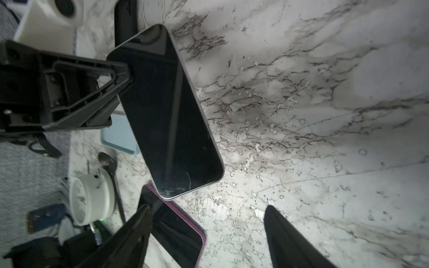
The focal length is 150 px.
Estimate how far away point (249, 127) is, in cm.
18.8
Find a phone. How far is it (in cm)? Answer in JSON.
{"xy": [169, 111], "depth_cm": 14.0}
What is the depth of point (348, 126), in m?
0.139
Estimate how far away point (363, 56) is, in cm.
13.5
